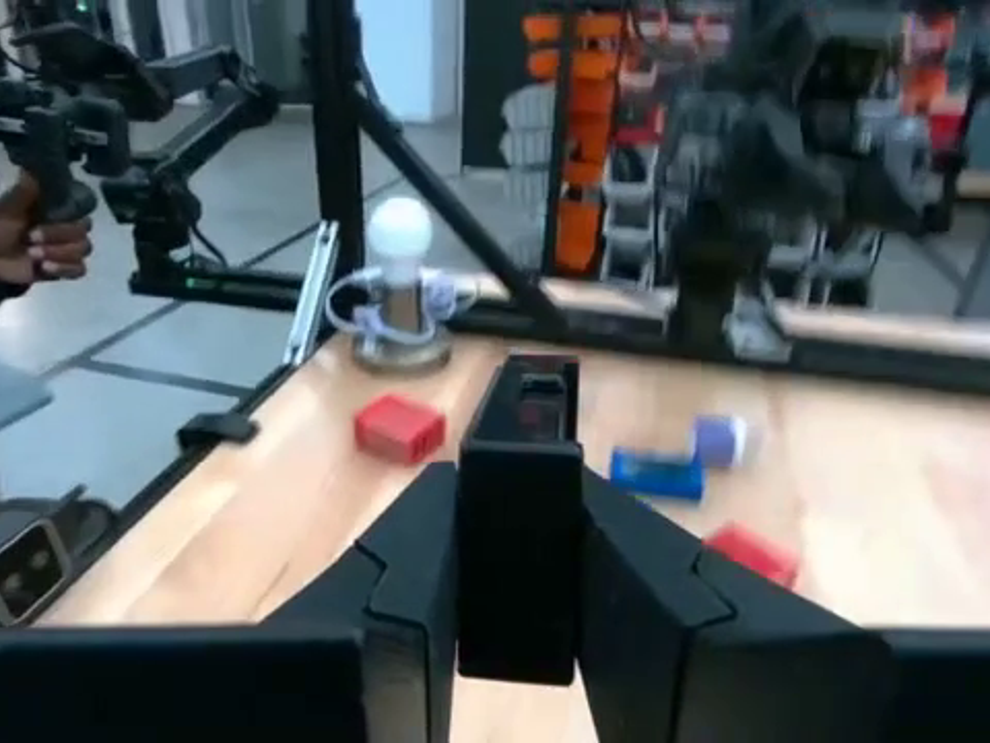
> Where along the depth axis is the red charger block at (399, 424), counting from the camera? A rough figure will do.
495 mm.
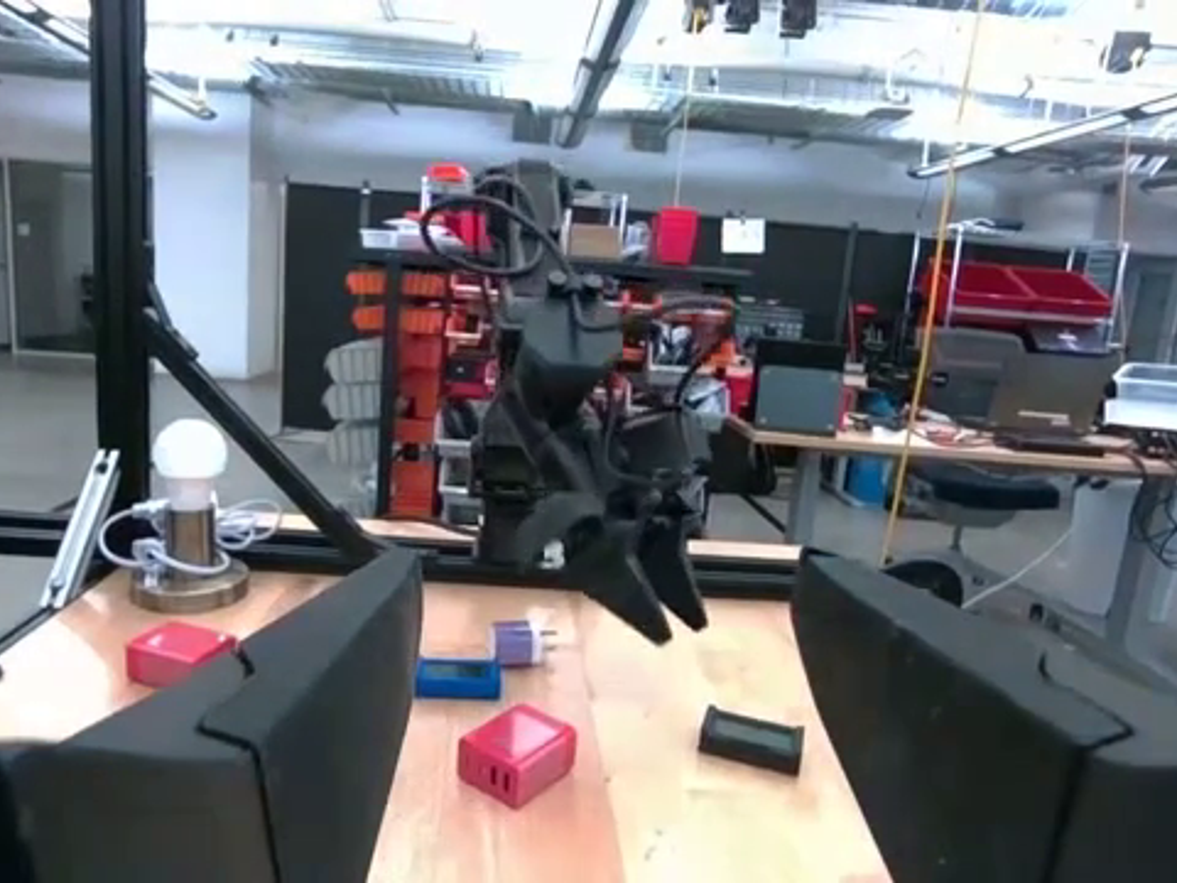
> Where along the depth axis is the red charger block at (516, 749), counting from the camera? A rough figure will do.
443 mm.
